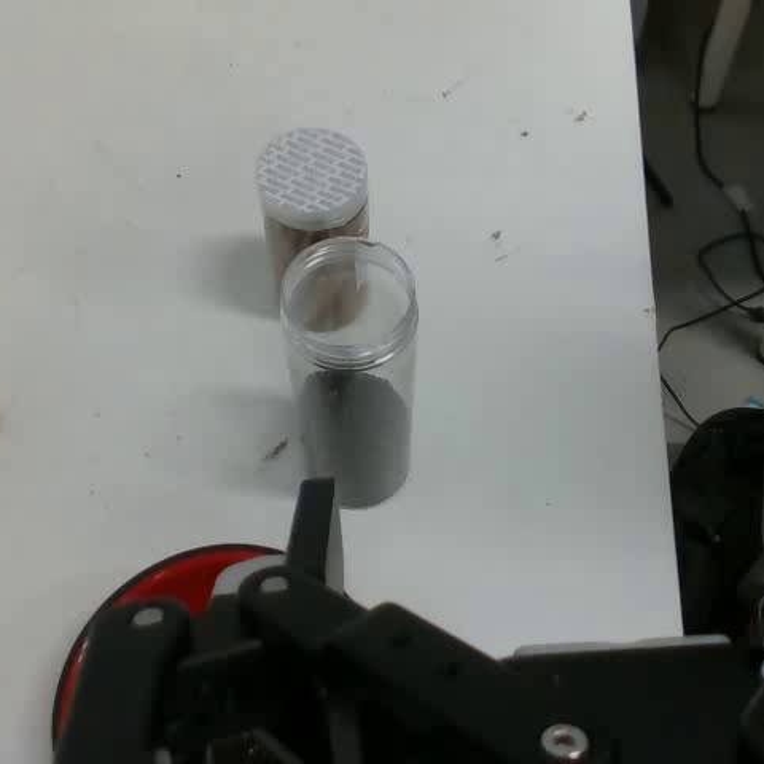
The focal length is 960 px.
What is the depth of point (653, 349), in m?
0.624
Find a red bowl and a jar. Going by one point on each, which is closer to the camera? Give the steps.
Red bowl: pixel (187, 576), depth ≈ 49.1 cm
Jar: pixel (352, 366), depth ≈ 43.0 cm
Depths: 43.0 < 49.1
Answer: jar
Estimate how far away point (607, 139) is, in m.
0.717
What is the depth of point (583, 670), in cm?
11.5
